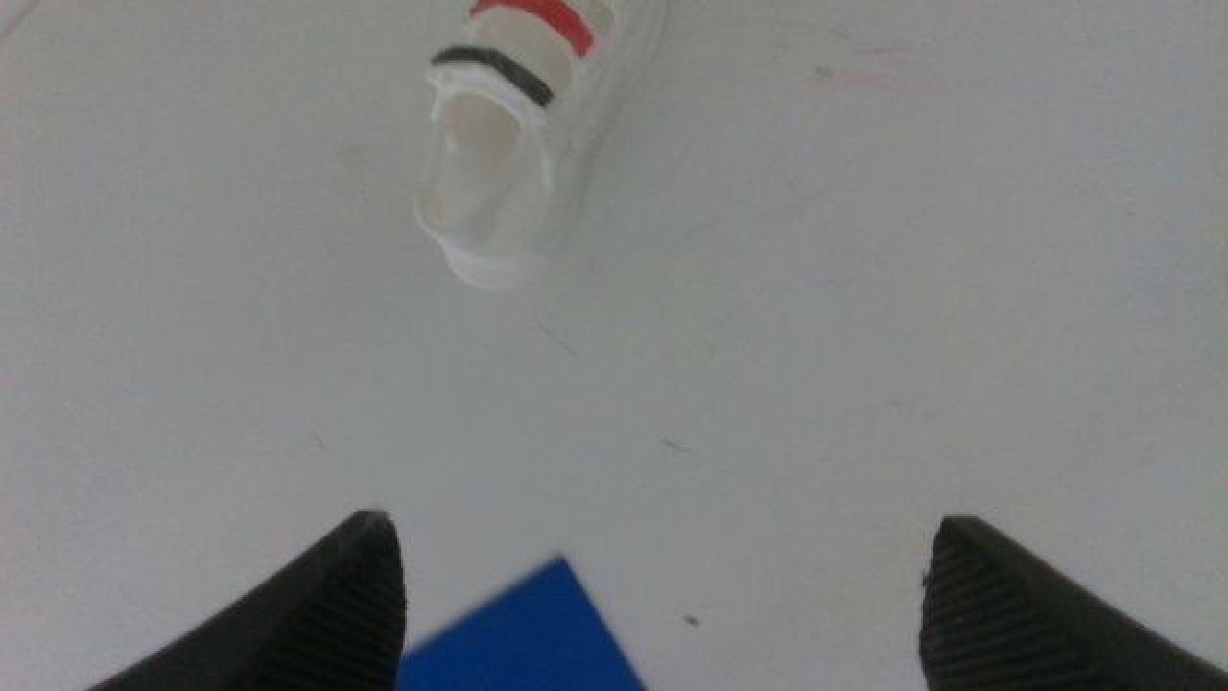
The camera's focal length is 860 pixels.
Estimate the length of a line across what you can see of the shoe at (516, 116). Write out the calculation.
Real size ≈ 6.0 cm
Edges: (429, 74), (591, 153)
Apparent size = sqrt((591 - 429)^2 + (153 - 74)^2) = 180 px
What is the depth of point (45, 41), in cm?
35.9
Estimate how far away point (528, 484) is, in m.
0.30
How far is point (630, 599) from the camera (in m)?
0.30
